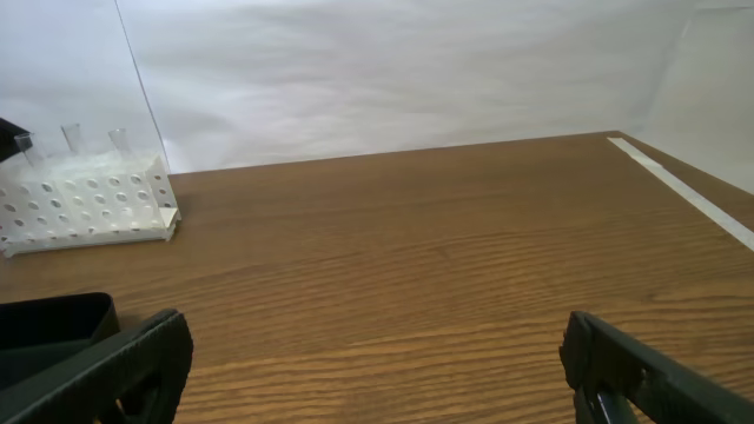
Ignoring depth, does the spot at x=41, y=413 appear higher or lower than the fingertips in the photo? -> lower
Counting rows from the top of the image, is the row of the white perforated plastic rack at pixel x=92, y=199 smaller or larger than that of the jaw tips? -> smaller
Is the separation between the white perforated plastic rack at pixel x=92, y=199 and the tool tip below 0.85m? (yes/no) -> yes
